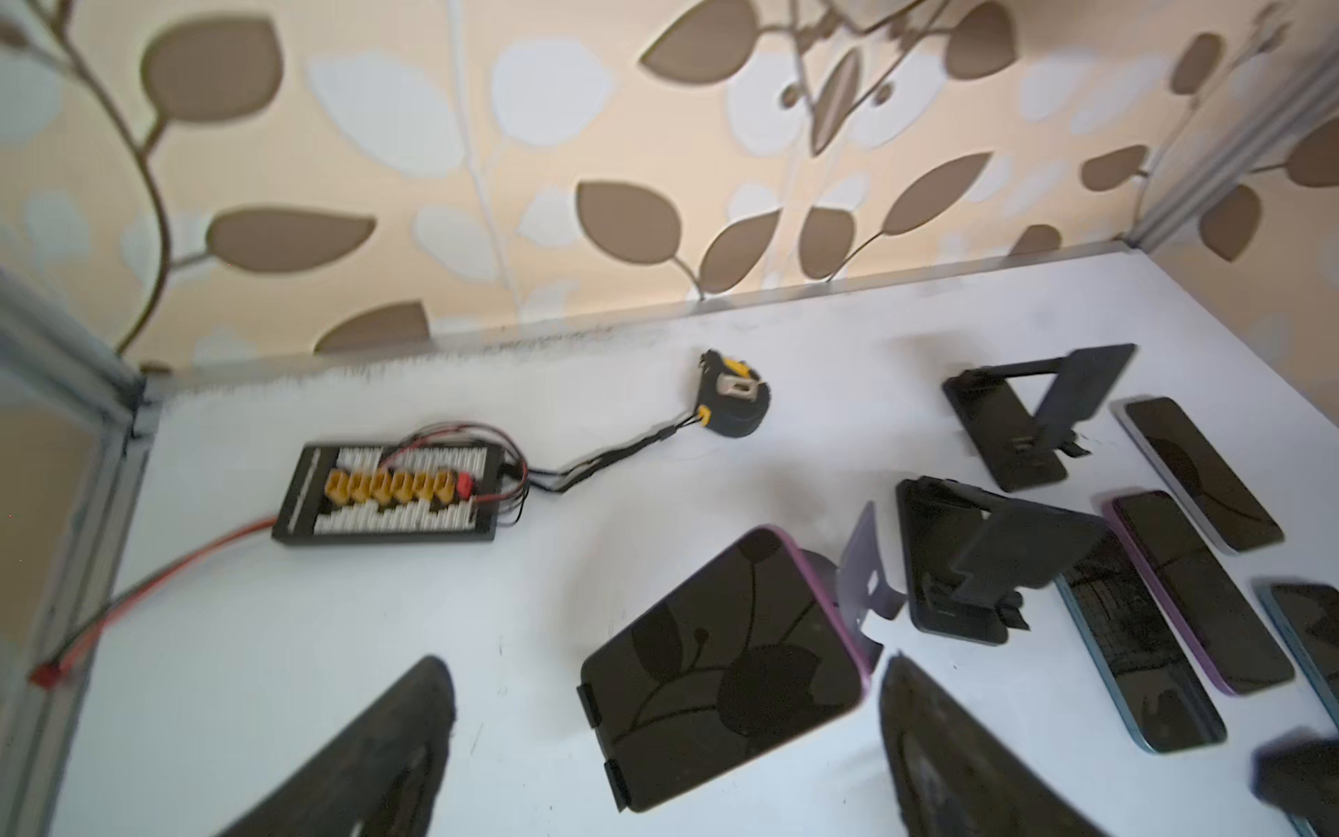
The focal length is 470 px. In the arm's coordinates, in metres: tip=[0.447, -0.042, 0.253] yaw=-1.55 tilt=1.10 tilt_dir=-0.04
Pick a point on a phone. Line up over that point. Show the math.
Phone: pixel (736, 667)
Where the gripper would land: (626, 745)
Error right in the image ≈ 0.042 m
Error up in the image ≈ 0.022 m
Image right, in the arm's axes = (cos(yaw), sin(yaw)) = (cos(-1.55), sin(-1.55)) = (0.021, -1.000)
Image up, in the arm's axes = (-sin(yaw), cos(yaw)) = (1.000, 0.021)
Move = error right × image right + error up × image up = 0.042 × (0.021, -1.000) + 0.022 × (1.000, 0.021) = (0.023, -0.042) m
Target = tip + move = (0.447, -0.042) + (0.023, -0.042) = (0.470, -0.084) m
Length of the move = √(0.023² + (-0.042)²) = 0.048 m
Lined up before moving (within 0.02 m)? 0.048 ≥ 0.02, so no
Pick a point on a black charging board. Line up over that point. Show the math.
Black charging board: pixel (318, 521)
Where the gripper would land: (626, 745)
Error right in the image ≈ -0.210 m
Error up in the image ≈ 0.121 m
Image right, in the arm's axes = (cos(yaw), sin(yaw)) = (cos(-1.55), sin(-1.55)) = (0.021, -1.000)
Image up, in the arm's axes = (-sin(yaw), cos(yaw)) = (1.000, 0.021)
Move = error right × image right + error up × image up = -0.210 × (0.021, -1.000) + 0.121 × (1.000, 0.021) = (0.117, 0.213) m
Target = tip + move = (0.447, -0.042) + (0.117, 0.213) = (0.564, 0.171) m
Length of the move = √(0.117² + 0.213²) = 0.243 m
Lined up before moving (within 0.02 m)? 0.243 ≥ 0.02, so no
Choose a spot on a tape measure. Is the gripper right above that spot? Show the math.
Tape measure: pixel (732, 390)
Where the gripper would land: (626, 745)
Error right in the image ≈ 0.081 m
Error up in the image ≈ 0.233 m
Image right, in the arm's axes = (cos(yaw), sin(yaw)) = (cos(-1.55), sin(-1.55)) = (0.021, -1.000)
Image up, in the arm's axes = (-sin(yaw), cos(yaw)) = (1.000, 0.021)
Move = error right × image right + error up × image up = 0.081 × (0.021, -1.000) + 0.233 × (1.000, 0.021) = (0.235, -0.076) m
Target = tip + move = (0.447, -0.042) + (0.235, -0.076) = (0.682, -0.118) m
Length of the move = √(0.235² + (-0.076)²) = 0.247 m
Lined up (within 0.02 m)? 0.247 ≥ 0.02, so no
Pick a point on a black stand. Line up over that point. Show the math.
Black stand: pixel (983, 545)
Where the gripper would land: (626, 745)
Error right in the image ≈ 0.225 m
Error up in the image ≈ 0.099 m
Image right, in the arm's axes = (cos(yaw), sin(yaw)) = (cos(-1.55), sin(-1.55)) = (0.021, -1.000)
Image up, in the arm's axes = (-sin(yaw), cos(yaw)) = (1.000, 0.021)
Move = error right × image right + error up × image up = 0.225 × (0.021, -1.000) + 0.099 × (1.000, 0.021) = (0.104, -0.223) m
Target = tip + move = (0.447, -0.042) + (0.104, -0.223) = (0.551, -0.265) m
Length of the move = √(0.104² + (-0.223)²) = 0.246 m
Lined up before moving (within 0.02 m)? 0.246 ≥ 0.02, so no
